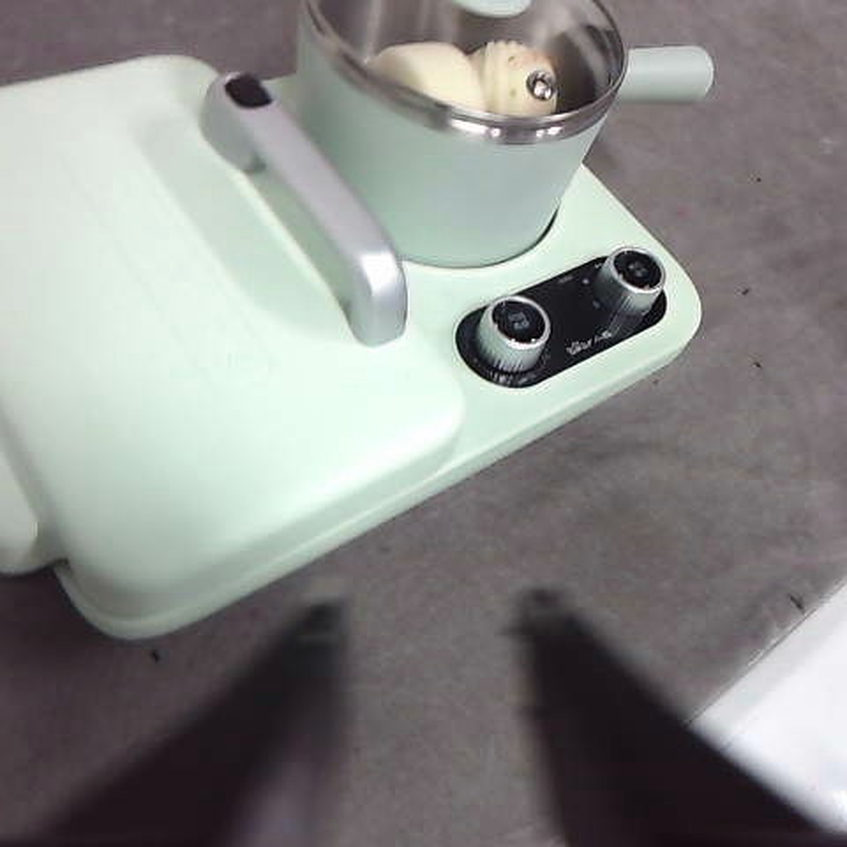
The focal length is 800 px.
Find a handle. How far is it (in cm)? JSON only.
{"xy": [244, 124], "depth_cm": 33.5}
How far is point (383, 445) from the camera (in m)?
0.312
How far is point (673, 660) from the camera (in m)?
0.388
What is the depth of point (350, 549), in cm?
37.9
